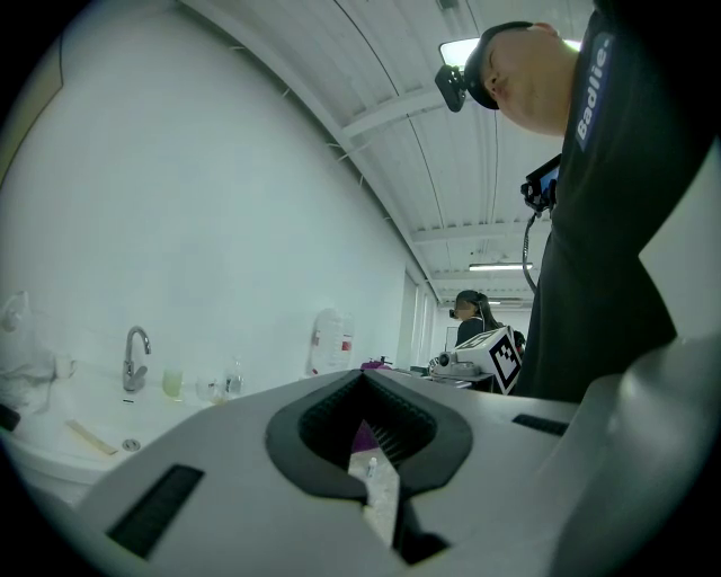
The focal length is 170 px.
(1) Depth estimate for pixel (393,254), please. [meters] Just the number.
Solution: 2.459
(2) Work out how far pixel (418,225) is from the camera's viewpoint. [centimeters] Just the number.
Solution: 258.5
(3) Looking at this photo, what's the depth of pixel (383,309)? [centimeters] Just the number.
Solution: 213.8
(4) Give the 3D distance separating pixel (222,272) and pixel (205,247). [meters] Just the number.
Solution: 0.142
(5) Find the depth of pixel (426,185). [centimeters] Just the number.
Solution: 179.2
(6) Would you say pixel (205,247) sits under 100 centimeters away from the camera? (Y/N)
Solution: Y.
